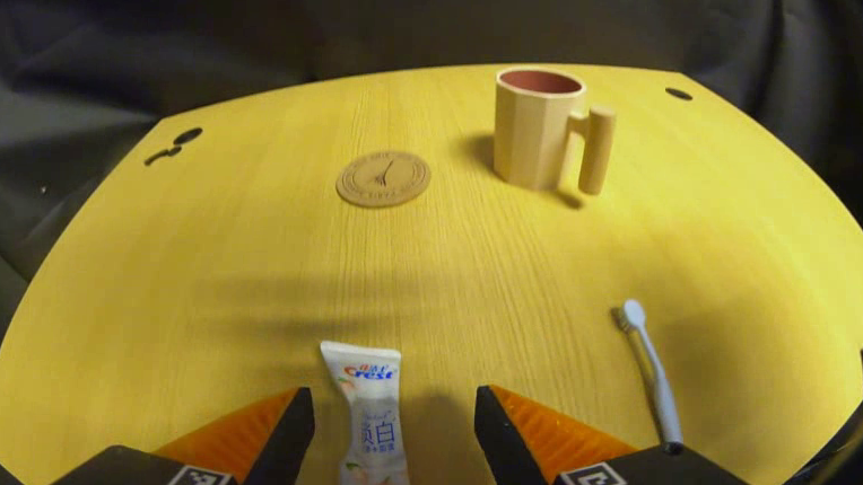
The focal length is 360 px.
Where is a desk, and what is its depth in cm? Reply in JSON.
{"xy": [462, 271], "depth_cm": 24.4}
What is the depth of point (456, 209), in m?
0.294
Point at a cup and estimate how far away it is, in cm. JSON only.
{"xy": [543, 129], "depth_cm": 25.2}
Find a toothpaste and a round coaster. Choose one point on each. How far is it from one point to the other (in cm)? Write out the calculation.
Toothpaste: at (374, 463), depth ≈ 14.4 cm
Round coaster: at (383, 179), depth ≈ 33.4 cm
Offset in the image plane ≈ 18.6 cm
Depth offset = 33.4 − 14.4 = 19.0 cm
Total distance = √(offset in the image plane² + depth offset²) = √(18.6² + 19.0²) = 26.6 cm
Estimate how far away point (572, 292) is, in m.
0.217
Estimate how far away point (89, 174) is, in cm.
54.2
